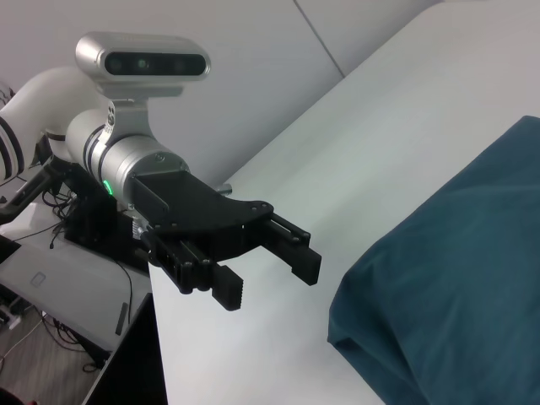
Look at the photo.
The Euclidean distance from the spot at 254,43 to the shirt at 456,287 measures 55.0 centimetres.
In this image, the depth of the spot at 396,219 is roughly 47.0 centimetres.
Seen from the camera, of the spot at 519,114 and the shirt at 456,287 the further one is the spot at 519,114.
The depth at the spot at 22,391 is 290.8 centimetres.
